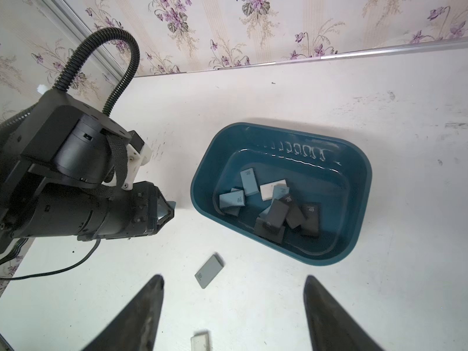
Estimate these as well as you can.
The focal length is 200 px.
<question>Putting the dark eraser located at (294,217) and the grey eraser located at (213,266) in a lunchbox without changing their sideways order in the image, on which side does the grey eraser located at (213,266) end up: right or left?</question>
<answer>left</answer>
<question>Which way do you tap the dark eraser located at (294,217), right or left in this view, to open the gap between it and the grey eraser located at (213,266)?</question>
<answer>right</answer>
